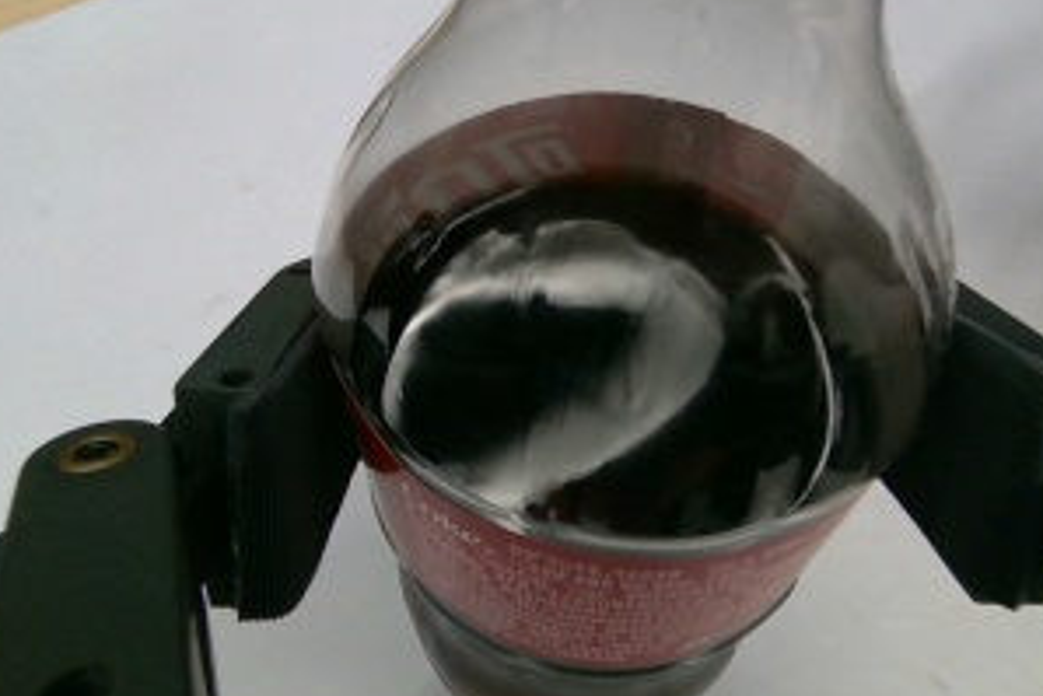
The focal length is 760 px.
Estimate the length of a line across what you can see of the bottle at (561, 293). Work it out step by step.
Real span ≈ 6.5 cm
Endpoints: (320, 293), (950, 293)
Span in pixels = 950 − 320 = 630 px
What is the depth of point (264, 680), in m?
0.167
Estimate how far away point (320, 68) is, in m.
0.303
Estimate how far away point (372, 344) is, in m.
0.075
